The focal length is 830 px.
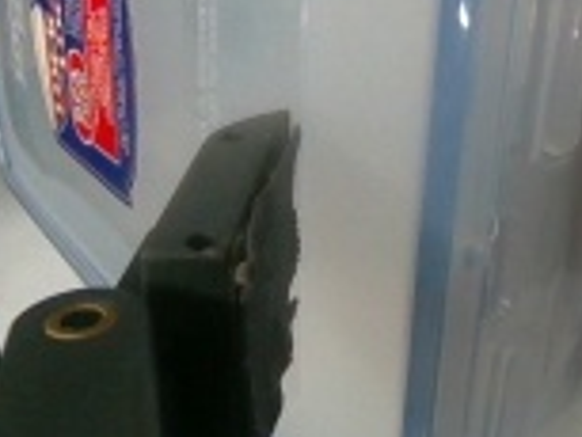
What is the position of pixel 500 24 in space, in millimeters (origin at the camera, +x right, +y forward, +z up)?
(20, 75, 18)

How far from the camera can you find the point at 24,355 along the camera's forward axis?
66 millimetres

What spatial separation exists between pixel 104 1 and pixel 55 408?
123 millimetres

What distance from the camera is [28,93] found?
211mm

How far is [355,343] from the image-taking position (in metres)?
0.10

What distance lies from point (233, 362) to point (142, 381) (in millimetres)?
12

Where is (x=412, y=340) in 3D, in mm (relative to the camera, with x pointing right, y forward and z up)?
(13, 90, -13)

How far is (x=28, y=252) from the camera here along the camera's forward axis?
1.139ft

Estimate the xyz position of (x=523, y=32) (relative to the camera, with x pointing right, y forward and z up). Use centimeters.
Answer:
(2.2, 7.6, 1.8)

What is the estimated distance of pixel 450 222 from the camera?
0.271 ft

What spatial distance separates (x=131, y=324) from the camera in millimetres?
68

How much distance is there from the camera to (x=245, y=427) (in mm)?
74

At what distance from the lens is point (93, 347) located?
6.6 centimetres

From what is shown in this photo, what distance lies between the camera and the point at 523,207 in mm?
85
